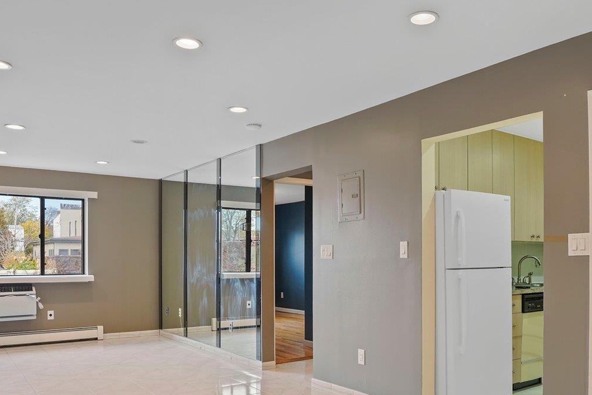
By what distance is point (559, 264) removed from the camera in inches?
114

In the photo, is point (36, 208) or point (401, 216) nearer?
point (401, 216)

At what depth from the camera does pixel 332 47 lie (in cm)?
319

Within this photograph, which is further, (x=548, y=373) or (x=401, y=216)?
(x=401, y=216)

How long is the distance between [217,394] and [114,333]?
3.91 meters

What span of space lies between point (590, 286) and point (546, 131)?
0.92 m

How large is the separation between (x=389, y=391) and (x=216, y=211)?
3.41 m

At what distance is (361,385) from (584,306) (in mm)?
2060

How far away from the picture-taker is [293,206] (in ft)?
36.9

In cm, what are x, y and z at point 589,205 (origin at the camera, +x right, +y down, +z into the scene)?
(160, 5, 277)

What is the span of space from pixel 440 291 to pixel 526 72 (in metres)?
1.60

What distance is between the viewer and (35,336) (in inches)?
282

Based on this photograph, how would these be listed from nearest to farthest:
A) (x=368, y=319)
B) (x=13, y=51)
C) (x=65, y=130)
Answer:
(x=13, y=51) → (x=368, y=319) → (x=65, y=130)

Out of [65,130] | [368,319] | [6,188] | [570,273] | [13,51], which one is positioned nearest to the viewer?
[570,273]

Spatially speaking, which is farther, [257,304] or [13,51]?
[257,304]

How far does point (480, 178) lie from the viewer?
4481mm

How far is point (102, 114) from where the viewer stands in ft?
15.8

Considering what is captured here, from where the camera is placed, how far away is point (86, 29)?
3070 millimetres

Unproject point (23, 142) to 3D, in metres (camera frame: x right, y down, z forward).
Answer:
(-2.86, -0.54, 5.95)

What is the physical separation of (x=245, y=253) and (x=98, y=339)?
3129mm

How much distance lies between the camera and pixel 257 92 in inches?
159

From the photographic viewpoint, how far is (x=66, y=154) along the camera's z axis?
662 centimetres

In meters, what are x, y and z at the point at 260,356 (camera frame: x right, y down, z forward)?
(-0.38, 1.74, 5.64)
